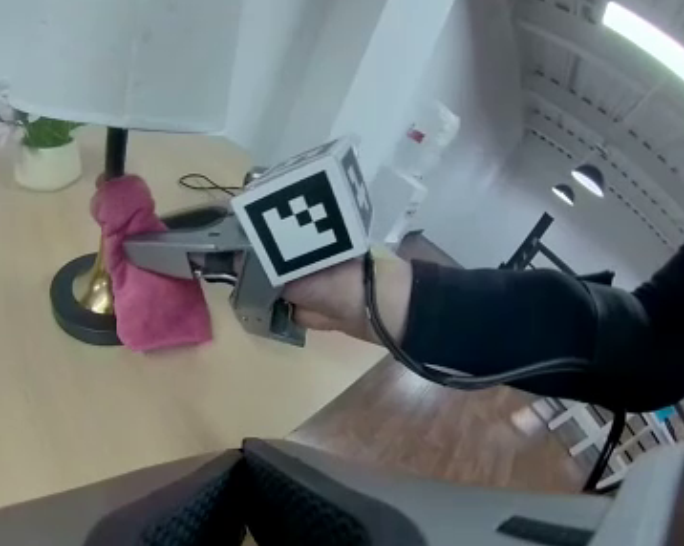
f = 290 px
| camera-to-spot at pixel (444, 453) distance (millimeters) | 1512 |
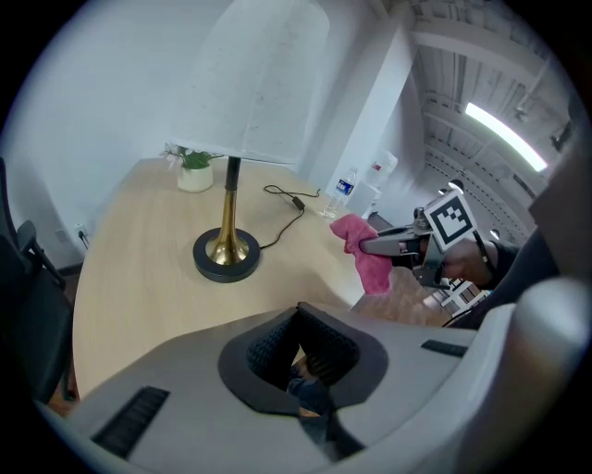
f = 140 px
| camera-to-spot at pixel (386, 301) distance (millimeters) | 1450 |
